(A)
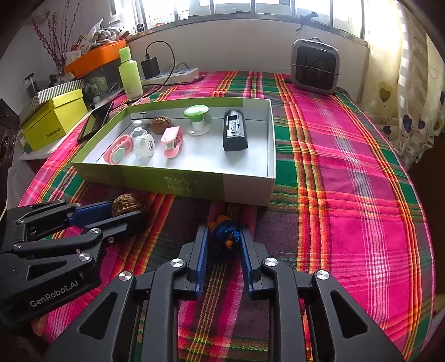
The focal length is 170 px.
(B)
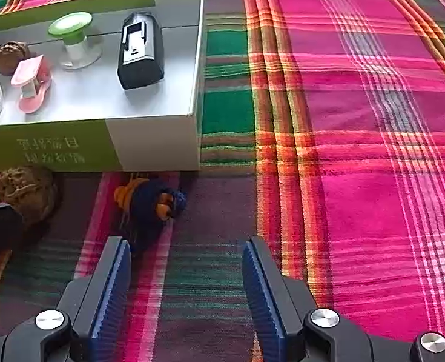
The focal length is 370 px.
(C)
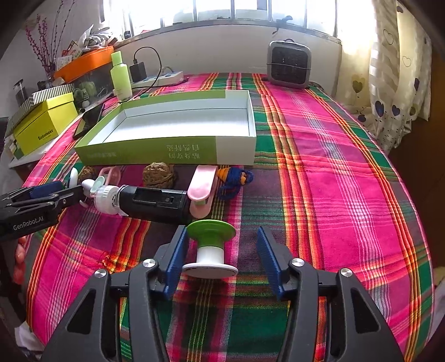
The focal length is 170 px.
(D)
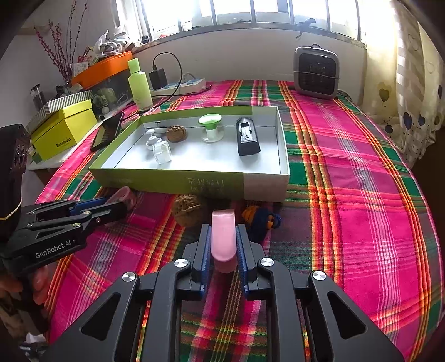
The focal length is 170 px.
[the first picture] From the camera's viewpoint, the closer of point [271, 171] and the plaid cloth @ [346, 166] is point [271, 171].
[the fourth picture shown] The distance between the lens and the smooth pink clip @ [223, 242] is one hundred eleven millimetres.
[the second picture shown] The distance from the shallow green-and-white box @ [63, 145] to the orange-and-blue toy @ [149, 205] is fifty-two millimetres.
